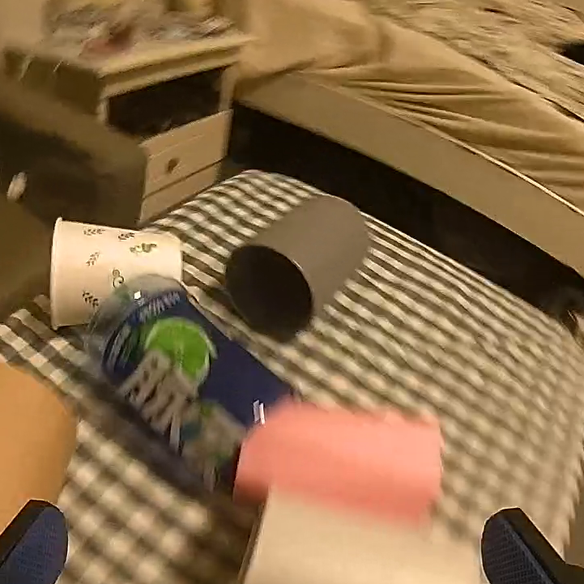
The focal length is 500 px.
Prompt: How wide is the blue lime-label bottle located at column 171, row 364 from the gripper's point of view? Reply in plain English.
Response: To grasp the blue lime-label bottle located at column 171, row 364, the gripper must open about 2.3 in.

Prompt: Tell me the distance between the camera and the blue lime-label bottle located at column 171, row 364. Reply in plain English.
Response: The picture puts the blue lime-label bottle located at column 171, row 364 at a depth of 9.3 in.

